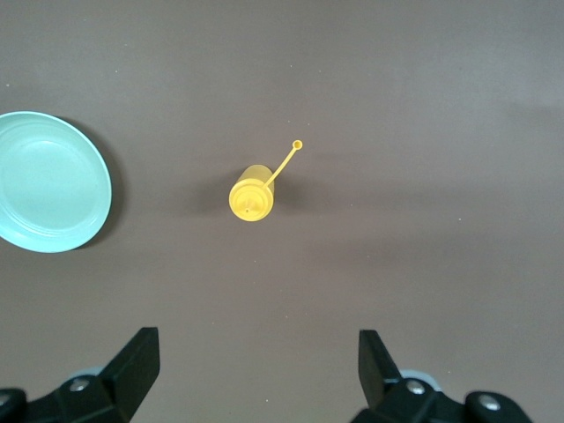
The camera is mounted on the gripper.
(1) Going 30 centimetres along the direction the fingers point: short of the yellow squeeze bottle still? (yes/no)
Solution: No
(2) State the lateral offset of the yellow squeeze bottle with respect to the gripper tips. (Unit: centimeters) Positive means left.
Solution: +2.1
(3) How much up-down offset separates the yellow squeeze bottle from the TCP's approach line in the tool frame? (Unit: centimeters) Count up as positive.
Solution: +5.5
